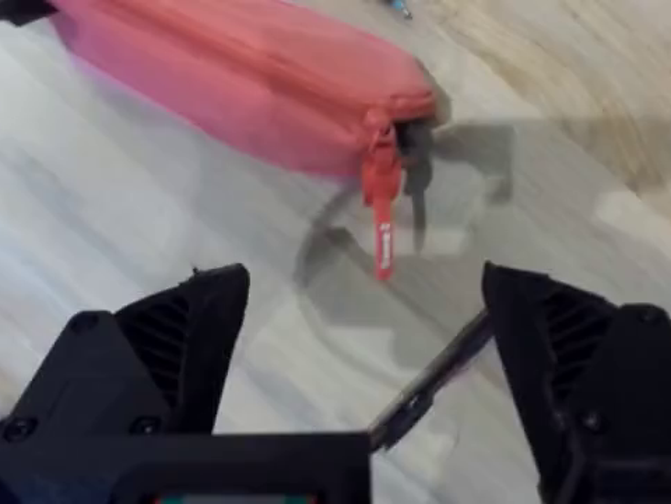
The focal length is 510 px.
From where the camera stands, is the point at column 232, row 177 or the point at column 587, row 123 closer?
the point at column 587, row 123
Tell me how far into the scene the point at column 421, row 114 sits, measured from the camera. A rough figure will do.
23 cm
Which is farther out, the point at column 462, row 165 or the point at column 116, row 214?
the point at column 116, row 214
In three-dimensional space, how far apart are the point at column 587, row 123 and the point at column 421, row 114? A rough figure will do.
11 cm
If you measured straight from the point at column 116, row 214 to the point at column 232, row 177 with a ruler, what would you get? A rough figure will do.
9 cm
